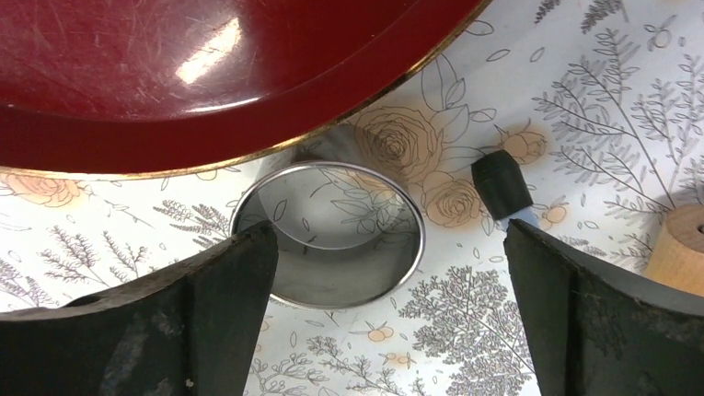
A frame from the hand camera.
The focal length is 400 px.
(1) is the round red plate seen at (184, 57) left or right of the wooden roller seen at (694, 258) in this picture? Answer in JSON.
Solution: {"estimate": "left"}
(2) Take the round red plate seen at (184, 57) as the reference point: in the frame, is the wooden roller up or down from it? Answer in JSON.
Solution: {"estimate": "down"}
